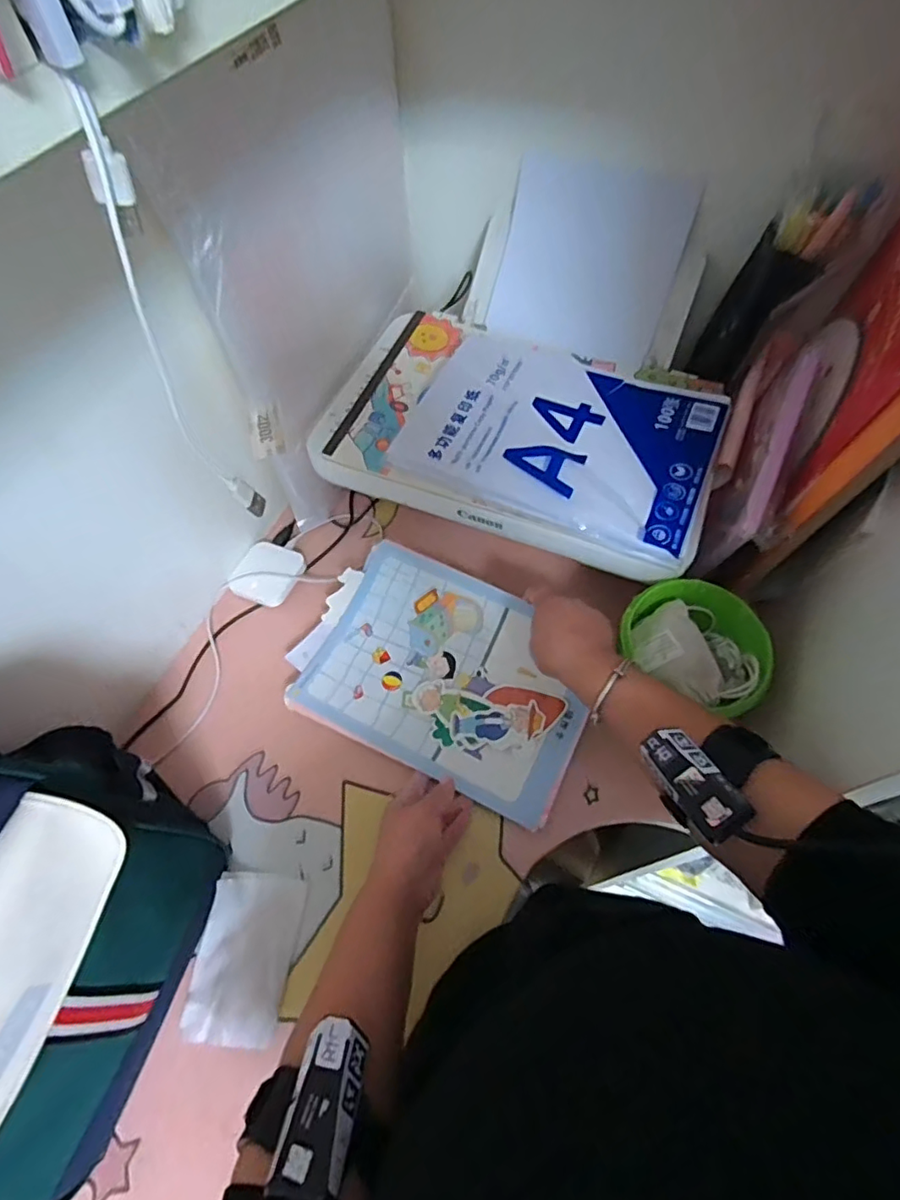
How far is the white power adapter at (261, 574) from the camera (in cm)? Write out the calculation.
Opposite edges: (287, 547), (249, 602)
Real size ≈ 8.1 cm
Apparent size = √((287 - 249)² + (602 - 547)²) = 67 px
Focal length ≈ 570 px
Depth = focal length · real size / apparent size = 570 · 8.1 / 67 = 68.9 cm
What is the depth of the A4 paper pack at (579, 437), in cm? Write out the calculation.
Opposite edges: (422, 393), (707, 498)
Real size ≈ 31.4 cm
Apparent size = √((707 - 422)² + (498 - 393)²) = 304 px
Depth = focal length · real size / apparent size = 570 · 31.4 / 304 = 58.9 cm
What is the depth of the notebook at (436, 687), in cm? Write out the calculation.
Opposite edges: (336, 620), (577, 744)
Real size ≈ 28.6 cm
Apparent size = √((577 - 336)² + (744 - 620)²) = 271 px
Depth = focal length · real size / apparent size = 570 · 28.6 / 271 = 60.2 cm
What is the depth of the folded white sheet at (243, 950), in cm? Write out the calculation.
Opposite edges: (264, 872), (223, 1048)
Real size ≈ 15.8 cm
Apparent size = √((264 - 223)² + (1048 - 872)²) = 181 px
Depth = focal length · real size / apparent size = 570 · 15.8 / 181 = 49.8 cm
